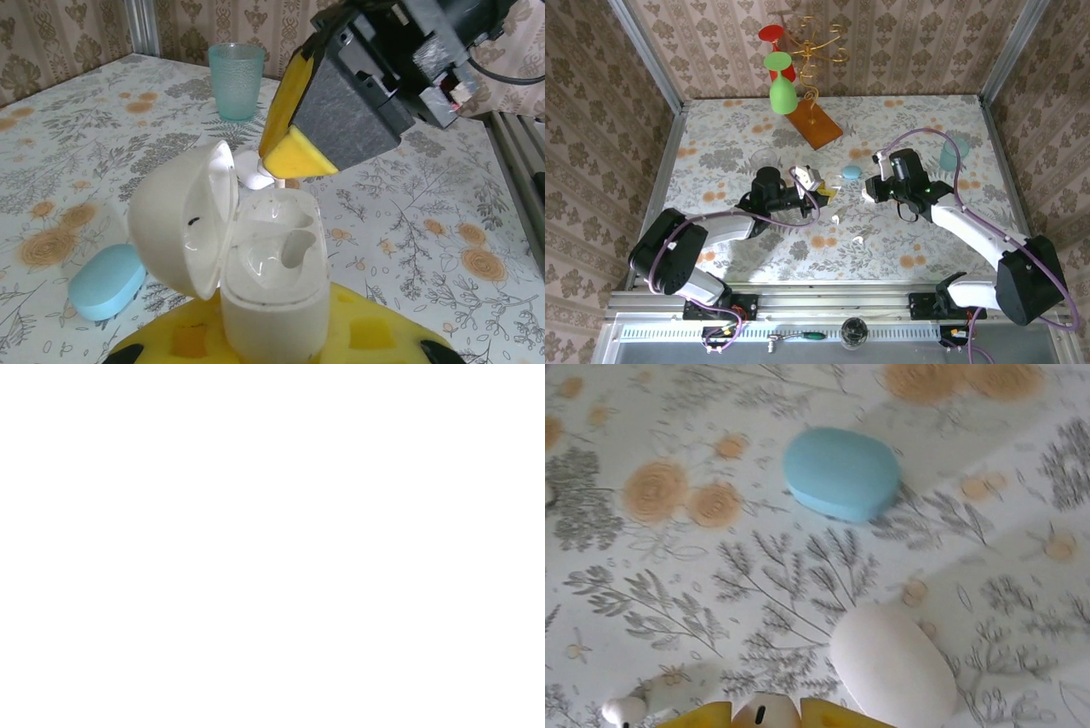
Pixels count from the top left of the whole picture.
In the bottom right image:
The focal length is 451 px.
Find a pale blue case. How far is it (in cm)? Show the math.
Location: (842, 474)
Edges: (784, 453), (896, 494)
Size in the image = √((896 - 784)² + (494 - 453)²) = 119 px
Physical size ≈ 6.0 cm
Depth = focal length · physical size / size in the image = 451 · 6.0 / 119 = 22.7 cm
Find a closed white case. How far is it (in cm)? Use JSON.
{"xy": [892, 666], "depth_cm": 18.5}
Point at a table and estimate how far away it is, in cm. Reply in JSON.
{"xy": [664, 426], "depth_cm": 28.8}
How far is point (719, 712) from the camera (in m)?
0.084
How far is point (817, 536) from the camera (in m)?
0.239
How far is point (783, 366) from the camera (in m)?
0.279
